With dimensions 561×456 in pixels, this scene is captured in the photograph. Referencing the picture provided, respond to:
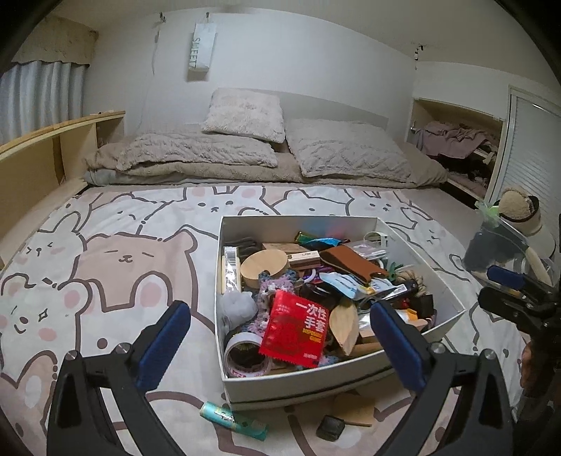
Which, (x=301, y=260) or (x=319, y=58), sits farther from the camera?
(x=319, y=58)

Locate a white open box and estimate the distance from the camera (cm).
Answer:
[351, 381], 19.1 cm

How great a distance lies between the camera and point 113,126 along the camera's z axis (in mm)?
842

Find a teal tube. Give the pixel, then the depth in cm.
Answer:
[233,421], 17.2 cm

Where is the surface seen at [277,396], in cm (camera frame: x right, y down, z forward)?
(-0.1, 15.2, 17.0)

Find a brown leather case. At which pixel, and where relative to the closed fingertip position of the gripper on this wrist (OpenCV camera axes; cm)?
[354,261], offset (11.1, -0.4, 16.7)

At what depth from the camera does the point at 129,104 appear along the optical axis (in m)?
0.826

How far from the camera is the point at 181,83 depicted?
85.9 cm

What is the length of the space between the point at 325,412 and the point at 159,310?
0.286 metres

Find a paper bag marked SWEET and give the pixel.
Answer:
(202,51)

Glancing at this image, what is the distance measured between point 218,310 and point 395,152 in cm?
120.3

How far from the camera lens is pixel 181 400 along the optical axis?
186mm

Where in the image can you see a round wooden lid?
[263, 267]

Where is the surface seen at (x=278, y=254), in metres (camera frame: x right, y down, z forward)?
(0.001, 0.019, 0.297)

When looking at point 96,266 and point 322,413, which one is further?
point 96,266

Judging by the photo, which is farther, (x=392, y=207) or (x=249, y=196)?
(x=392, y=207)

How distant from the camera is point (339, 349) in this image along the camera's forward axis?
0.657 feet

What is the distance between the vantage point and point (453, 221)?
71.5cm

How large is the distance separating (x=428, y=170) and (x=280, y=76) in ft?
3.394

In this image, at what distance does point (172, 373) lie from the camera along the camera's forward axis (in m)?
0.215

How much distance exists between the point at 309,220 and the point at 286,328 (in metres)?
0.229

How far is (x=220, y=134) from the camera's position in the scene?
85.8 centimetres

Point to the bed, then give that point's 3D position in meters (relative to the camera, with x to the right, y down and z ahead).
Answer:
(116, 267), at (-0.335, 0.055, 0.351)
